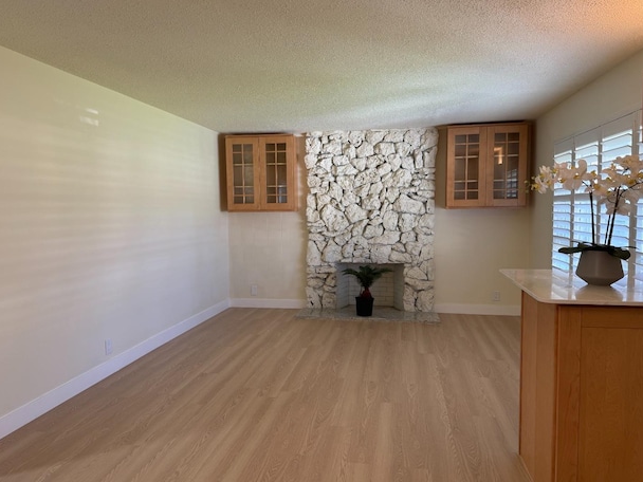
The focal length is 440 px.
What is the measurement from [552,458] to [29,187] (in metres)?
3.35

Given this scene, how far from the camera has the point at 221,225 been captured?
598 cm

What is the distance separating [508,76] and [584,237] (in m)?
1.47

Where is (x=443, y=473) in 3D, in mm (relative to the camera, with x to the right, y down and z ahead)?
(640, 1218, 2302)

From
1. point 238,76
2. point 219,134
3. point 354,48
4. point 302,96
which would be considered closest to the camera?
point 354,48

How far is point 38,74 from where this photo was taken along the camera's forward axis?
2968 millimetres

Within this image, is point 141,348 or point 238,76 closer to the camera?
point 238,76

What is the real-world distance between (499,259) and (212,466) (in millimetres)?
4424

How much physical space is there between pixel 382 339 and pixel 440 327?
872 millimetres

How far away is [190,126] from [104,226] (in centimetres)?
196

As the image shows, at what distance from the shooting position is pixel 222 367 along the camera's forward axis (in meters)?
3.85

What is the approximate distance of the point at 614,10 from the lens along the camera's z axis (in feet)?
7.34

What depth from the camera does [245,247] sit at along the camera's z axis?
614 cm

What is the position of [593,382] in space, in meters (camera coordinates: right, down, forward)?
(1.12, 0.58, 1.81)

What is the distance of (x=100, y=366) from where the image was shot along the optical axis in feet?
11.7

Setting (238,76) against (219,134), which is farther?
(219,134)

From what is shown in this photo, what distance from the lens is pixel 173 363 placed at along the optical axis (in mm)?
3949

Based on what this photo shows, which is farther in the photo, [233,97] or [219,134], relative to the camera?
[219,134]

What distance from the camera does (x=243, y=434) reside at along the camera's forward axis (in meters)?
2.70

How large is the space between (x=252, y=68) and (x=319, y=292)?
11.5 ft

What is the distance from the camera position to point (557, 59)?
2981 mm

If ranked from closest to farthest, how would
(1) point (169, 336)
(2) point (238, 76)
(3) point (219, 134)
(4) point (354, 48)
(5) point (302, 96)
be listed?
(4) point (354, 48) < (2) point (238, 76) < (5) point (302, 96) < (1) point (169, 336) < (3) point (219, 134)

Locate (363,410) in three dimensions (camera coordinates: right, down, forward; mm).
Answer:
(286, 1167, 3007)
